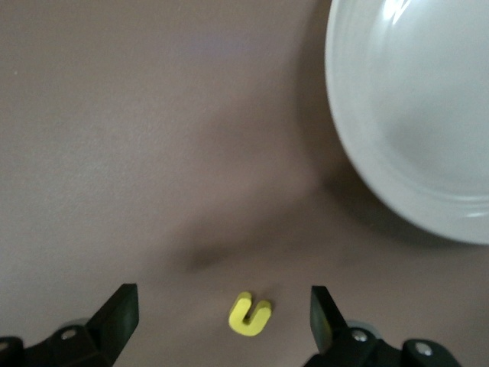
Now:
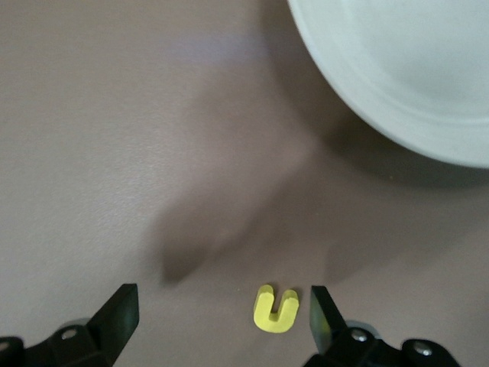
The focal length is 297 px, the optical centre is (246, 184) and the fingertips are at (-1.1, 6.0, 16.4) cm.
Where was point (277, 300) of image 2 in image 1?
[252, 307]
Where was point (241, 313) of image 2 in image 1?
[219, 315]
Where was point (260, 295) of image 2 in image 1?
[239, 300]
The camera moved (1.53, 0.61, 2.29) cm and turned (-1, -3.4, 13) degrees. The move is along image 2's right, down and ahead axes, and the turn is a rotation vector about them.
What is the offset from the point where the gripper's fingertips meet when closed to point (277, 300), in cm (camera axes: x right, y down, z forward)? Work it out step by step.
In image 1: (252, 307)
Lens distortion: small
With the camera's turn undone = (252, 307) rotated by (1, 3.4, -13) degrees = (296, 295)
Disparity in x = 296 - 277 = 19 px
Pixels from centre = 296 - 246 = 50 px
Depth = (focal length × move right - pixels from centre × move ahead) / disparity = (297 × 1.53 - 50 × 2.29) / 19 = (454.41 - 114.5) / 19 = 339.91 / 19 = 17.9 cm
Right of the camera = (x - centre x) × depth / focal length = (277 - 246) × 17.9 / 297 = 1.9 cm
Down from the camera = (y - centre y) × depth / focal length = (300 - 184) × 17.9 / 297 = 7.0 cm
From the fingertips = (right, down, depth) - fingertips = (1.9, 7.0, 17.9) - (-1.1, 6.0, 16.4) = (3.0, 1.0, 1.5) cm
Is that point where the fingertips would close? maybe
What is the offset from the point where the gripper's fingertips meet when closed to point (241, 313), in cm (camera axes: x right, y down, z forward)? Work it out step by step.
In image 1: (219, 315)
Lens distortion: small
With the camera's turn undone = (219, 315) rotated by (1, 3.4, -13) degrees = (266, 310)
Disparity in x = 266 - 241 = 25 px
Pixels from centre = 266 - 246 = 20 px
Depth = (focal length × move right - pixels from centre × move ahead) / disparity = (297 × 1.53 - 20 × 2.29) / 25 = (454.41 - 45.8) / 25 = 408.61 / 25 = 16.3 cm
Right of the camera = (x - centre x) × depth / focal length = (241 - 246) × 16.3 / 297 = -0.3 cm
Down from the camera = (y - centre y) × depth / focal length = (313 - 184) × 16.3 / 297 = 7.1 cm
From the fingertips = (right, down, depth) - fingertips = (-0.3, 7.1, 16.3) - (-1.1, 6.0, 16.4) = (0.8, 1.1, -0.1) cm
Is that point where the fingertips would close? maybe
